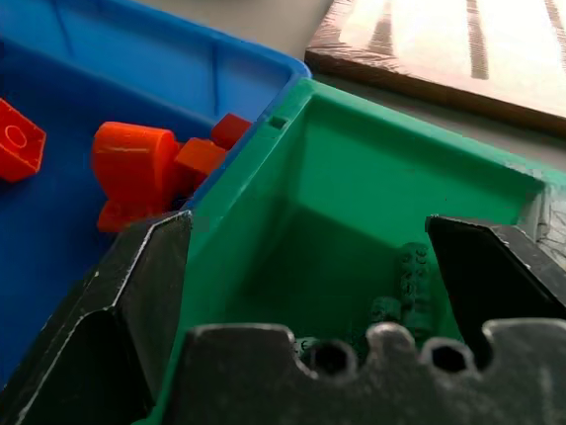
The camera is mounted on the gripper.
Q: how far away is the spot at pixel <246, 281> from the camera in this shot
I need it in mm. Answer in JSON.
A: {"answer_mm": 187}
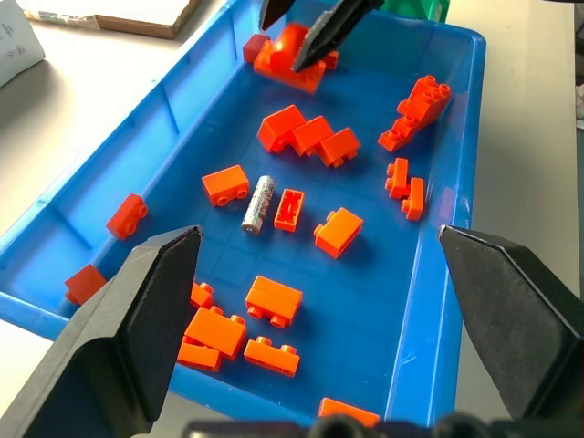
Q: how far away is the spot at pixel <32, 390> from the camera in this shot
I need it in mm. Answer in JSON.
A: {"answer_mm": 52}
